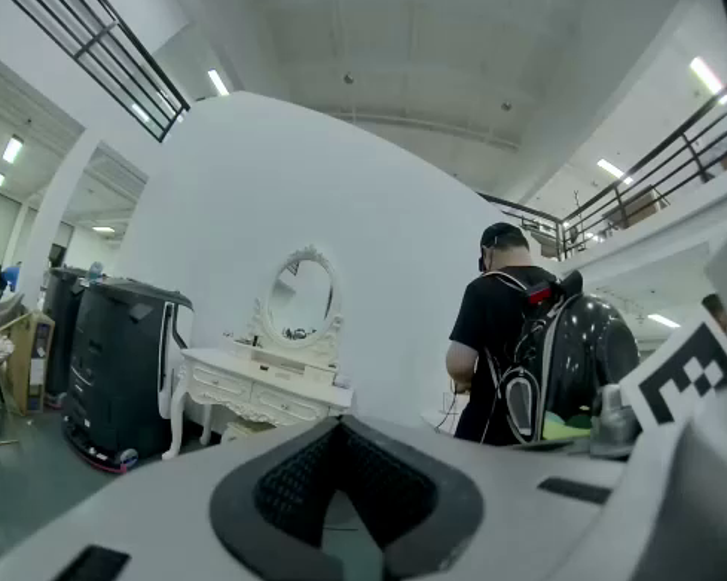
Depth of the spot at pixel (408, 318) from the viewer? 144.6 centimeters
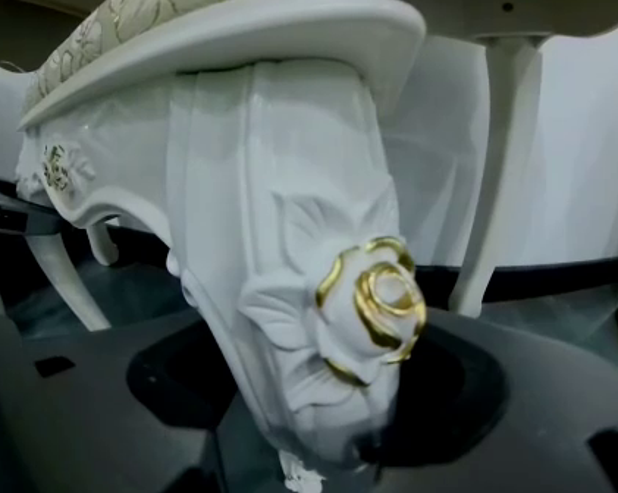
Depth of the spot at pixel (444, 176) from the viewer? 36.5 centimeters
